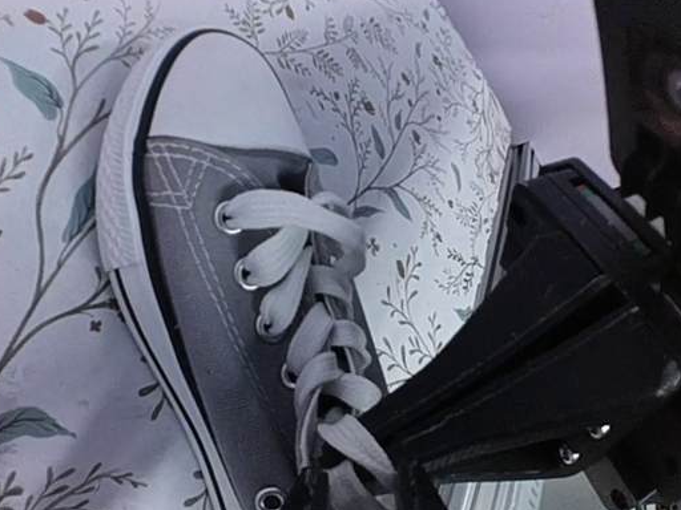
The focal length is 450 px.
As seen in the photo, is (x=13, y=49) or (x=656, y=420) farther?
(x=13, y=49)

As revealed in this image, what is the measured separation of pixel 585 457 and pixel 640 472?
0.020m

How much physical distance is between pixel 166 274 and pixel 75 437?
5.7 centimetres

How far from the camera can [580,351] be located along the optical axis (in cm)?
8.6

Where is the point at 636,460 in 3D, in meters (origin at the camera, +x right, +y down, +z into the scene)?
(0.085, 0.060, 0.102)

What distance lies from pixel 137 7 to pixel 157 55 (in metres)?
0.064

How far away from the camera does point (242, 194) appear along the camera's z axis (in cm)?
11.6

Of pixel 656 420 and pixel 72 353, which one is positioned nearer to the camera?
pixel 656 420

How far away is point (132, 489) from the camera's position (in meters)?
0.116

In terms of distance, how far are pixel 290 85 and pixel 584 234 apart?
6.89 inches

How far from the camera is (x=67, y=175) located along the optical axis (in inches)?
5.03

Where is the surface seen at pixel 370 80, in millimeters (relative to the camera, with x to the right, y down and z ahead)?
(20, -120, 296)

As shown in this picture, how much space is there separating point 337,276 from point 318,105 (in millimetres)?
143

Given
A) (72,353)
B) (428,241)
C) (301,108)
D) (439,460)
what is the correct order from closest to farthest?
(439,460), (72,353), (301,108), (428,241)

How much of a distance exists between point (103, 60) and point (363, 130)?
6.38 inches

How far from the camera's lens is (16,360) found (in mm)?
102

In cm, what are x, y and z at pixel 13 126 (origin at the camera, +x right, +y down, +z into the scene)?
(-10.5, -4.1, 11.6)

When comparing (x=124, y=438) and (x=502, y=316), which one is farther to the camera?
(x=124, y=438)

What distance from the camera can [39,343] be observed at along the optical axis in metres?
0.109

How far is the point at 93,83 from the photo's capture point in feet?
0.464

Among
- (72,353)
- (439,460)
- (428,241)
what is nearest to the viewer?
(439,460)

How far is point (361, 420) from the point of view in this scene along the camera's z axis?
0.100 metres

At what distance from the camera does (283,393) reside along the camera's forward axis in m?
0.116
